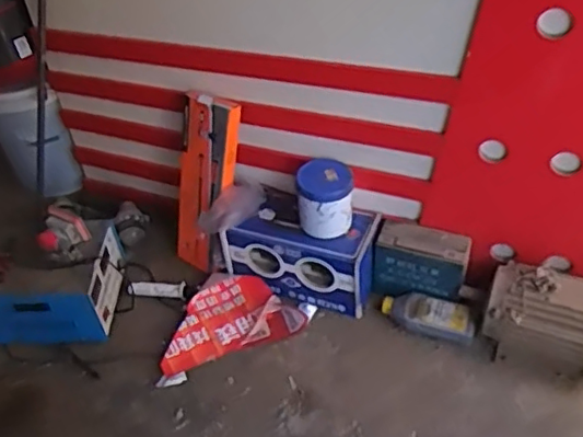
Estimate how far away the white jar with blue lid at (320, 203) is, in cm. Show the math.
Edge pixels: (324, 157), (324, 239)
Actual span ≈ 17.6 cm
Span in pixels = 239 − 157 = 82 px
Focal length ≈ 660 px
Distance = focal length × actual span ÷ span in pixels = 660 × 17.6 ÷ 82 = 141.7 cm
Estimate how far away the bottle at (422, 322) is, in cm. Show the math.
Edge pixels: (381, 304), (475, 326)
Actual span ≈ 20.5 cm
Span in pixels = √((475 − 381)² + (326 − 304)²) = 97 px
Distance = focal length × actual span ÷ span in pixels = 660 × 20.5 ÷ 97 = 139.5 cm
